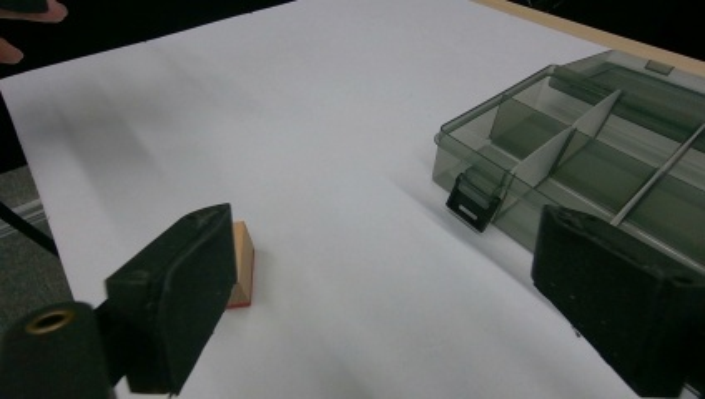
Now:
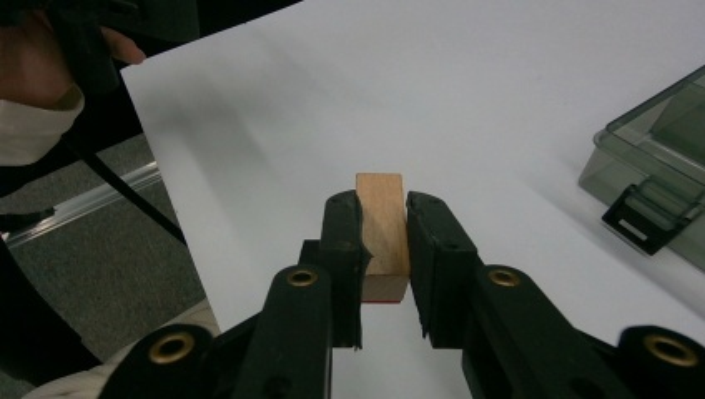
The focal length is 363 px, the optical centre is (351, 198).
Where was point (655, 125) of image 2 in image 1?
[493, 131]
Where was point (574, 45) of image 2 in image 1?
[442, 69]
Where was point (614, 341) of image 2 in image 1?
[447, 302]
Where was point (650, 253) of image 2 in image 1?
[481, 230]
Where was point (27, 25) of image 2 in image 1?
out of view
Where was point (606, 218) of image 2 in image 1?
[449, 205]
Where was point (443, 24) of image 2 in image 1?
[334, 47]
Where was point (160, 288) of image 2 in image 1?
hidden
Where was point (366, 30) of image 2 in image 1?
[264, 50]
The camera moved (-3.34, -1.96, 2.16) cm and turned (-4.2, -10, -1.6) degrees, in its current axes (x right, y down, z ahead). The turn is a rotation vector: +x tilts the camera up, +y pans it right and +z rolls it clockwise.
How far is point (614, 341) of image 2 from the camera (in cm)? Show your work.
In image 1: (447, 302)
Lens distortion: small
Without the rotation = (447, 302) rotated by (4.2, 10, 1.6) degrees = (513, 283)
Disparity in x = 513 − 614 = -101 px
Pixels from centre = 513 − 351 = 162 px
Depth = (focal length × move right − pixels from centre × move ahead) / disparity = (363 × (-3.34) − 162 × 2.16) / (-101) = (-1212.42 − 349.92) / (-101) = -1562.34 / (-101) = 15.5 cm
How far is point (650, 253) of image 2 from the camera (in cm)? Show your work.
In image 1: (481, 230)
Lens distortion: small
Without the rotation = (481, 230) rotated by (4.2, 10, 1.6) degrees = (557, 210)
Disparity in x = 557 − 650 = -93 px
Pixels from centre = 557 − 351 = 206 px
Depth = (focal length × move right − pixels from centre × move ahead) / disparity = (363 × (-3.34) − 206 × 2.16) / (-93) = (-1212.42 − 444.96) / (-93) = -1657.38 / (-93) = 17.8 cm
